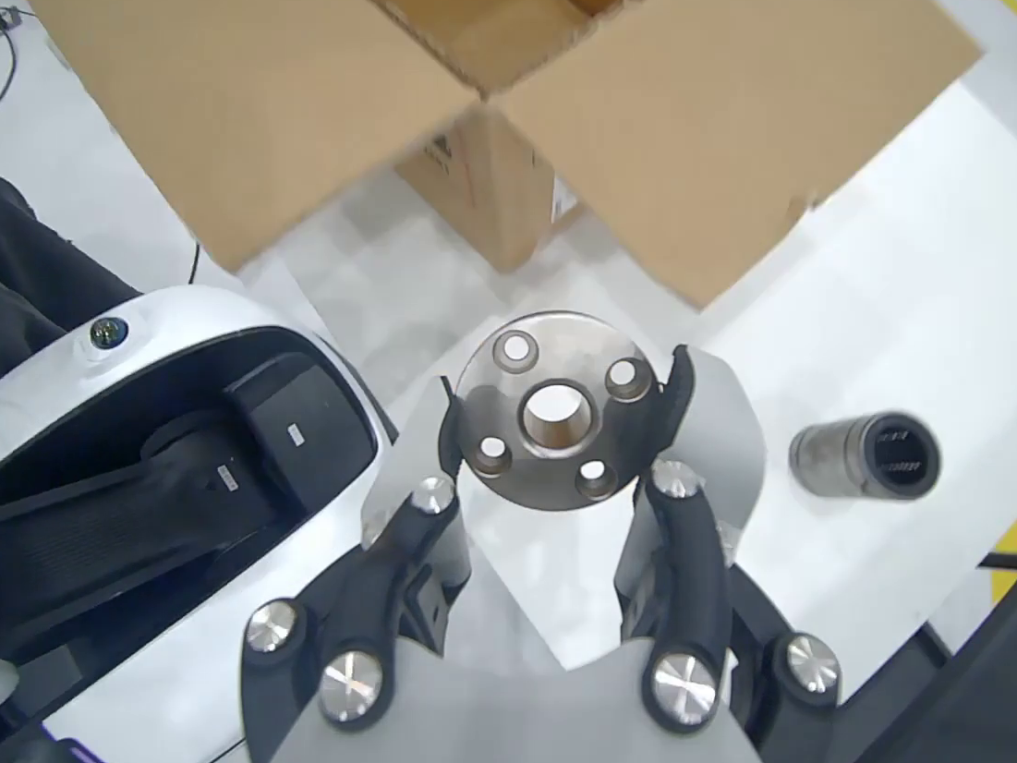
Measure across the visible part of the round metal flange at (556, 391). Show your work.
Real size: about 5.4 cm
Edges: (540, 509), (567, 312)
Size in pixels = sqrt((567 - 540)^2 + (509 - 312)^2) = 199 px
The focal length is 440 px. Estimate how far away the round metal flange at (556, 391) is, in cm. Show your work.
Distance from the camera = focal length * real size / size in pixels = 440 * 5.4 / 199 = 11.9 cm
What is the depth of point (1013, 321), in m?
0.331
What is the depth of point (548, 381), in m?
0.118
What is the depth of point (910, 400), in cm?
31.7
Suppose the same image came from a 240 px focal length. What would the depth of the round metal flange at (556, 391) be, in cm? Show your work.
Distance from the camera = focal length * real size / size in pixels = 240 * 5.4 / 199 = 6.5 cm
